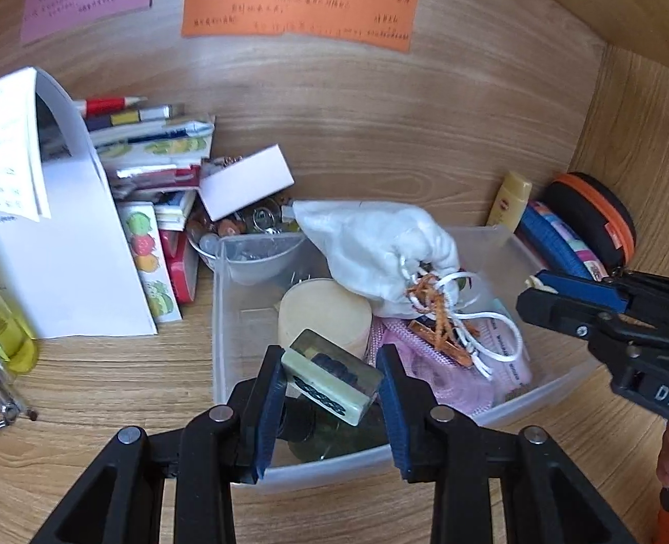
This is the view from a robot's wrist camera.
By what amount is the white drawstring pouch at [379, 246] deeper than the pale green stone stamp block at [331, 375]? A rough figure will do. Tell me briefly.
Just about 5 cm.
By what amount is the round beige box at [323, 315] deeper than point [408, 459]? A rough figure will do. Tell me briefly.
Just about 11 cm.
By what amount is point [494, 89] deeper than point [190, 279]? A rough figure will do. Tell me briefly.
Just about 5 cm.
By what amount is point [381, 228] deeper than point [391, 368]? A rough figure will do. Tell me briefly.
Just about 5 cm.
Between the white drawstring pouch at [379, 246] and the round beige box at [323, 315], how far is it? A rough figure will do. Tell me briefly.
Around 5 cm.
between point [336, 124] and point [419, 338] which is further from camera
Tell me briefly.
Point [336, 124] lies farther out.
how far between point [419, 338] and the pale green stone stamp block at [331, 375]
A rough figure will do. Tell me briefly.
I get 10 cm.
